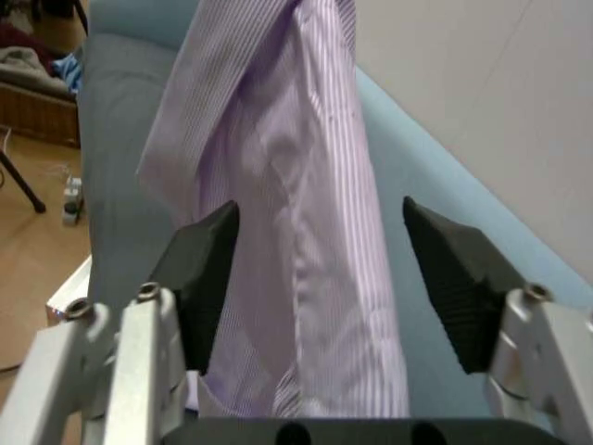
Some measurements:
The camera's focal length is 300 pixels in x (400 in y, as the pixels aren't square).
The estimated depth of the spot at [420, 188] from the camera is 68.8cm.
